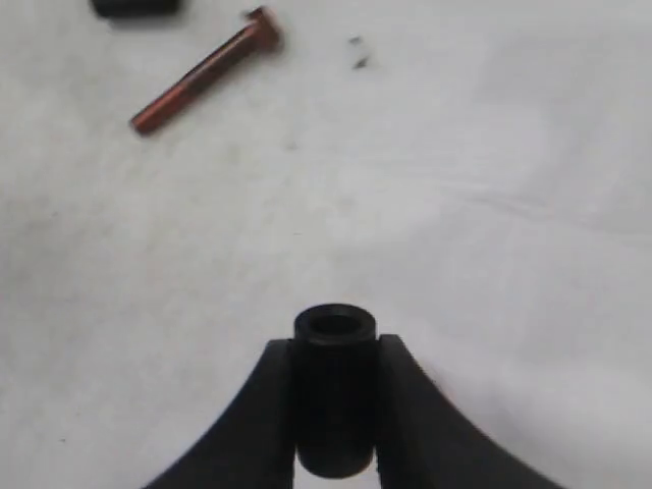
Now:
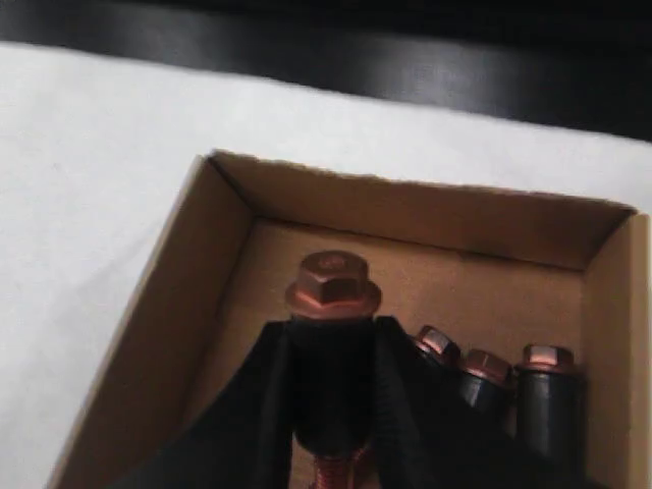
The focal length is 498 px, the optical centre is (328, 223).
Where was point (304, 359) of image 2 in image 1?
on the gripper
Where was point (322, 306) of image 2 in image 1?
moved
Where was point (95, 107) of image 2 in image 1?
out of view
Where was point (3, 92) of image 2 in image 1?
out of view
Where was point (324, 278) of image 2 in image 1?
moved
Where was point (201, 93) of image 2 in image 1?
out of view
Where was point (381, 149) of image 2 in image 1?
out of view
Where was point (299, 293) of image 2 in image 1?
moved
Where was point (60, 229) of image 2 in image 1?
out of view
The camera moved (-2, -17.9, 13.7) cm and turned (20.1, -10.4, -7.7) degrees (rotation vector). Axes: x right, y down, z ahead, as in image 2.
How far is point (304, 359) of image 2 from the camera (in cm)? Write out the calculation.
Same point in image 1: it moves with the camera, so can't triangulate
Estimated depth ≈ 10.2 cm
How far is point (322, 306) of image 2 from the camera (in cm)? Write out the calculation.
Same point in image 1: it moved, so can't triangulate
Estimated depth ≈ 10.0 cm
